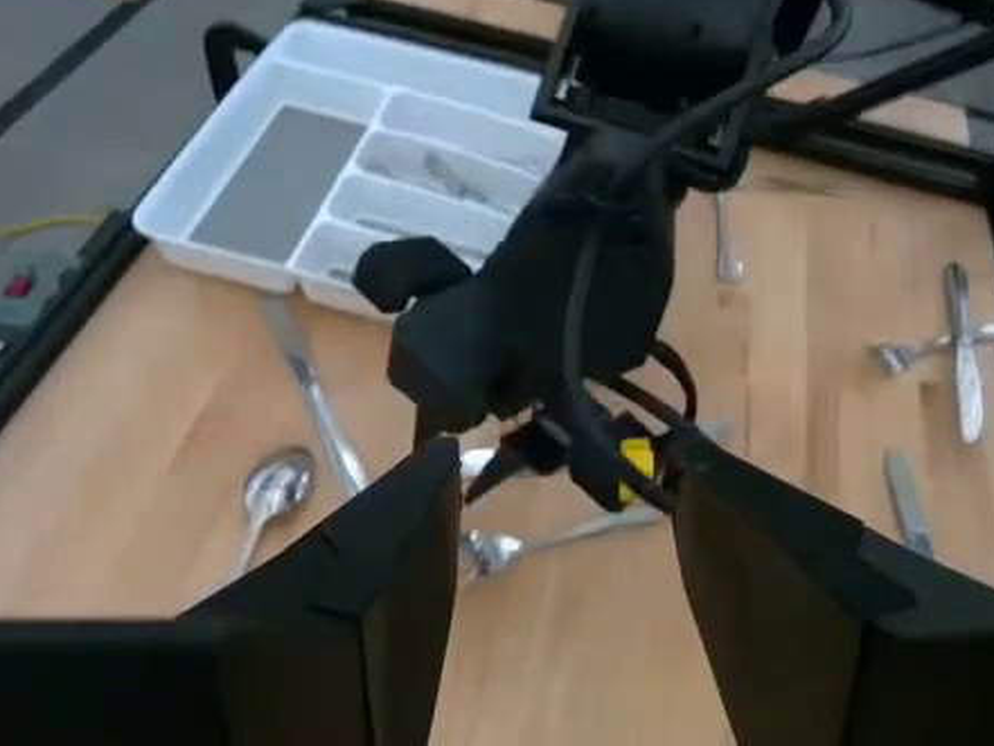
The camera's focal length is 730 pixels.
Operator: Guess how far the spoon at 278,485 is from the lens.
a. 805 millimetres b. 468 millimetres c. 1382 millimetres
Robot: b
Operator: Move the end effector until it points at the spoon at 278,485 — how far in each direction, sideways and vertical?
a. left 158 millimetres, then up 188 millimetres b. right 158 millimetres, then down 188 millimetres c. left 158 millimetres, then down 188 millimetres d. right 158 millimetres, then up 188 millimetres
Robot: c
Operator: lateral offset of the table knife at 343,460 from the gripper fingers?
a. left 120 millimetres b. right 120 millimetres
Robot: a
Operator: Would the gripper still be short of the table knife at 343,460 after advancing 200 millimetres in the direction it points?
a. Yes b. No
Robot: a
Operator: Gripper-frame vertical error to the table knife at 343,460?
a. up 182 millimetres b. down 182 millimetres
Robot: b
